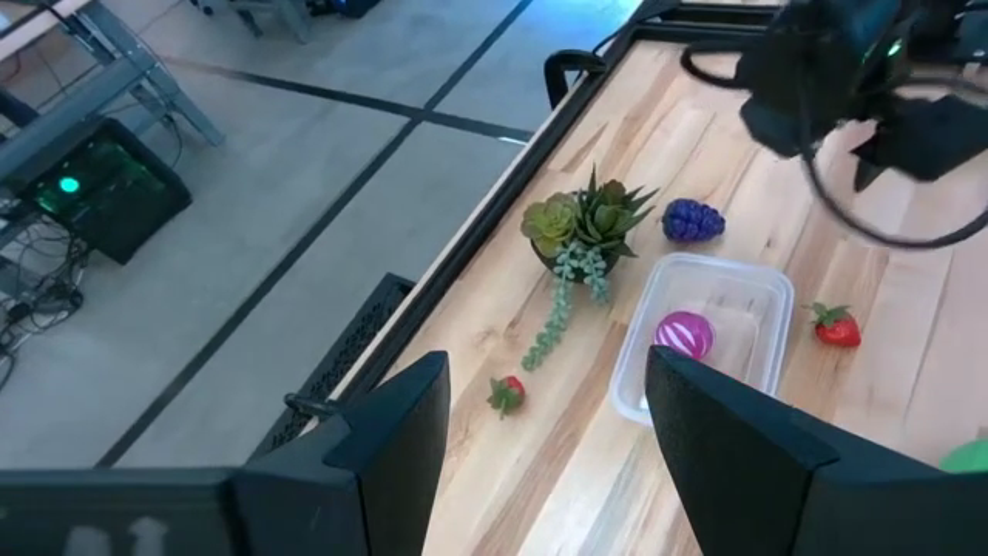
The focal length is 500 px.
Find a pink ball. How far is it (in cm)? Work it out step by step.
Position in the image: (684, 332)
Endpoints: (660, 322), (712, 342)
Size in the image = sqrt((712 - 660)^2 + (342 - 322)^2) = 56 px
Physical size: about 4.7 cm
Depth = focal length * physical size / size in the image = 500 * 4.7 / 56 = 42.0 cm
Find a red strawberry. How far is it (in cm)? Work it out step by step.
Position in the image: (505, 400)
Endpoints: (494, 379), (516, 408)
Size in the image = sqrt((516 - 494)^2 + (408 - 379)^2) = 36 px
Physical size: about 3.5 cm
Depth = focal length * physical size / size in the image = 500 * 3.5 / 36 = 48.6 cm
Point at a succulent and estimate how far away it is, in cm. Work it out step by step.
Position in the image: (550, 216)
Endpoints: (533, 240), (573, 199)
Size in the image = sqrt((573 - 533)^2 + (240 - 199)^2) = 57 px
Physical size: about 5.8 cm
Depth = focal length * physical size / size in the image = 500 * 5.8 / 57 = 50.9 cm
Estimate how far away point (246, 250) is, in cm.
209.3
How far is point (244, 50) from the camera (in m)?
3.284
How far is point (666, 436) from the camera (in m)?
0.095
